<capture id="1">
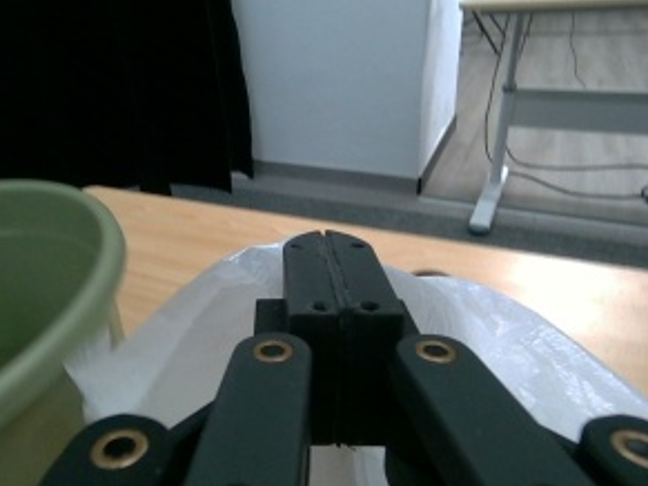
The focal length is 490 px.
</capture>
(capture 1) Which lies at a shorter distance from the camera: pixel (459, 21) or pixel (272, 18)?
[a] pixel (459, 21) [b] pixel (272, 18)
b

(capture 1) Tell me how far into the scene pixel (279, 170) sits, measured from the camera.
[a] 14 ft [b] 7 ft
b

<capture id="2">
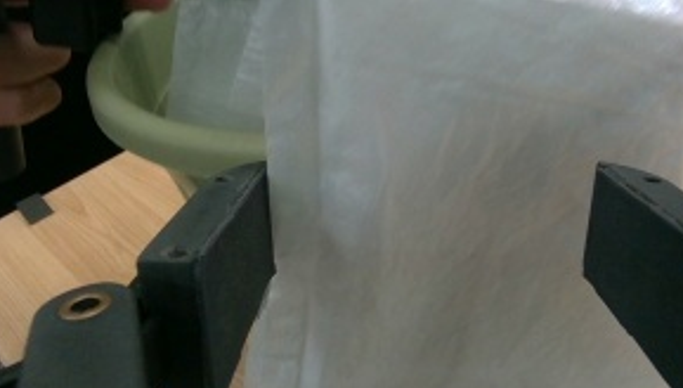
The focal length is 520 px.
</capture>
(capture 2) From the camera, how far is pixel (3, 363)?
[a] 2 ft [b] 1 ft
b

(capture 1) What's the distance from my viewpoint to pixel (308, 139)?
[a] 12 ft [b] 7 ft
b

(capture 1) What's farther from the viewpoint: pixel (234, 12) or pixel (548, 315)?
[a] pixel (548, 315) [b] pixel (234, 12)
b

